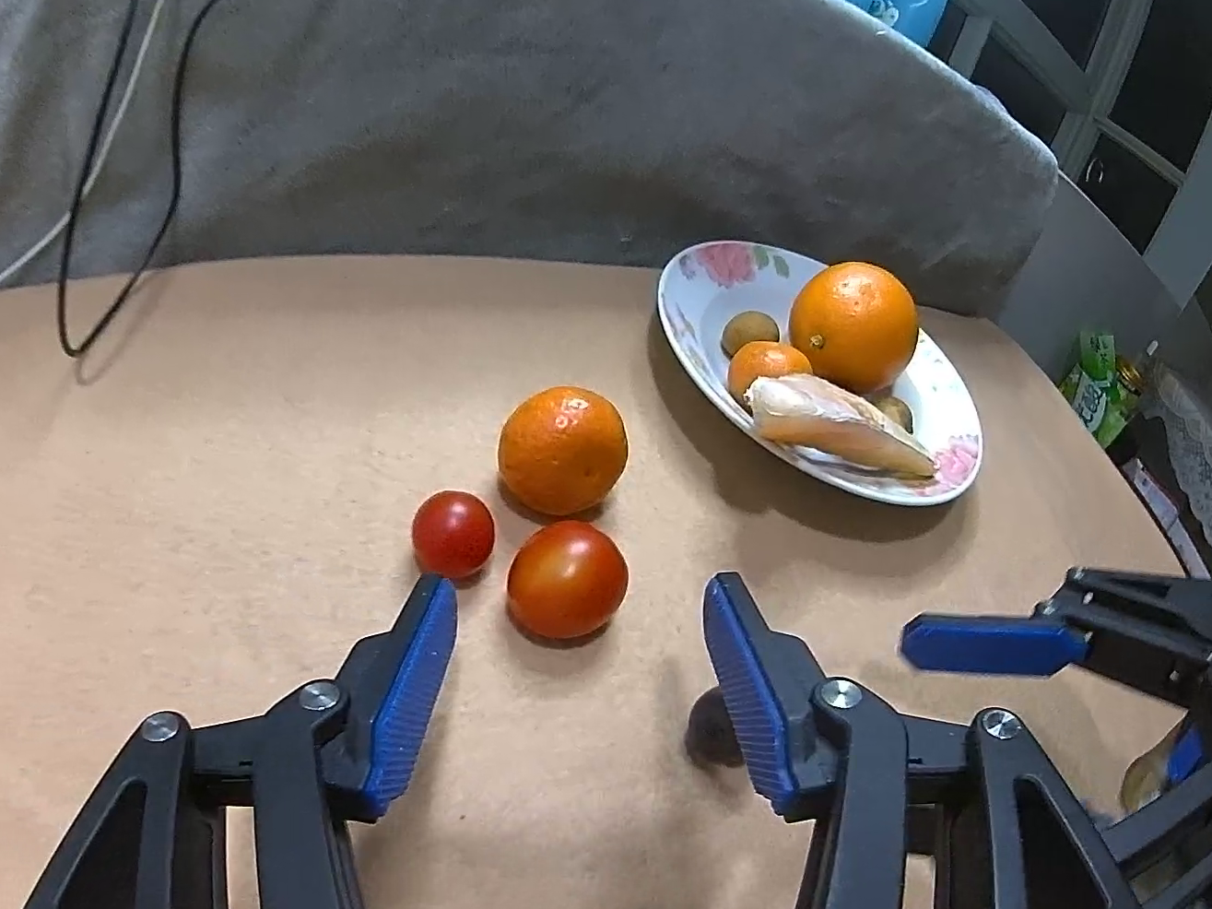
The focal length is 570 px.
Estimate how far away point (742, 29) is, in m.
0.21
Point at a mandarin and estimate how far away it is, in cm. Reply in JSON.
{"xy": [560, 450], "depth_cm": 16.6}
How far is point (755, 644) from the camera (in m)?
0.09
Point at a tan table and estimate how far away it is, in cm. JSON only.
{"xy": [130, 526], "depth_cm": 13.6}
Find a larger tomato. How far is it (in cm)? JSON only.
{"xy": [569, 579], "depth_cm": 14.4}
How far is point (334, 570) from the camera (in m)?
0.15
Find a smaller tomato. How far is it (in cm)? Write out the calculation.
Pixel: (454, 534)
Opposite edges: (412, 522), (493, 549)
Apparent size = sqrt((493 - 412)**2 + (549 - 522)**2) = 85 px
True size ~ 2.4 cm
Distance from the camera = focal length * true size / apparent size = 570 * 2.4 / 85 = 16.1 cm
